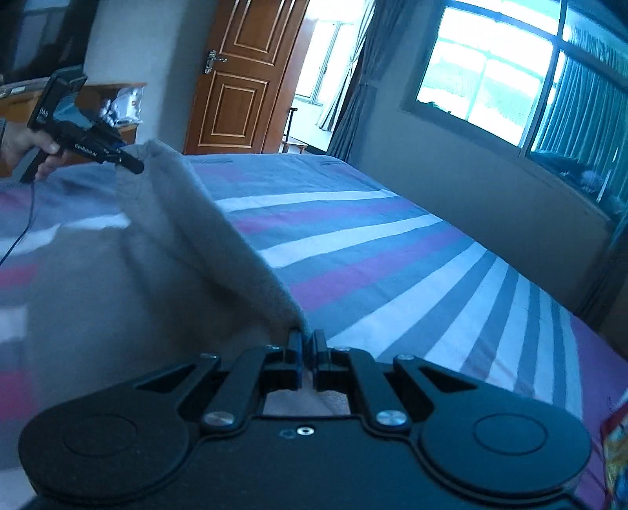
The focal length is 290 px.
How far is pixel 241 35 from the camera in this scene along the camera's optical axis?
63.05 inches

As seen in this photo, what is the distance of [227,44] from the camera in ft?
5.172

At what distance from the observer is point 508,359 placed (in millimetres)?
426

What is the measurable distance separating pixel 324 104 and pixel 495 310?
344.8 cm

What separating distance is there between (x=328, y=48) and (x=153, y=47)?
2.367 metres

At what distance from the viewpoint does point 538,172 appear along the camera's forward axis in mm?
1215

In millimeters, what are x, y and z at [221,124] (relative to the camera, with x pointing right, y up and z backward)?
(-623, 1120, -1996)

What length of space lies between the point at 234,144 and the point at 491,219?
6.430ft

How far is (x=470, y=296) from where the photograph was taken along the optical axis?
586mm

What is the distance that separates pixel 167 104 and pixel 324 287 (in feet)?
6.174

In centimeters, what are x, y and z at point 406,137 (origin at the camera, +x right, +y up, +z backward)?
(66.4, 84.2, -164.8)

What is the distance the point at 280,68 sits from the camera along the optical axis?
6.494 feet

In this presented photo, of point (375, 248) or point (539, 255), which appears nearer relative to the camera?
point (375, 248)

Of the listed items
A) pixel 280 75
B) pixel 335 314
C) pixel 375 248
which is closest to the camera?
pixel 335 314

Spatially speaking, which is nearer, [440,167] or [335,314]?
[335,314]

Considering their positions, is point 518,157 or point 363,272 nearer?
point 363,272

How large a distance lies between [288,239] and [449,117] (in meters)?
1.587

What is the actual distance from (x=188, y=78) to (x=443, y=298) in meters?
2.033

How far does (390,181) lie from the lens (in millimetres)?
1771

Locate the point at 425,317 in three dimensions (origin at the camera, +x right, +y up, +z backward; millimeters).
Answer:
(216, -85, -473)

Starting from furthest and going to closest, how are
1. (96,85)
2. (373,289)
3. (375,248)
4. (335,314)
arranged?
(96,85) > (375,248) > (373,289) > (335,314)

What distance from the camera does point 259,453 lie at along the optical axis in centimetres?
4.8

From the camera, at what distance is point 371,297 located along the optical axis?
48.1 cm
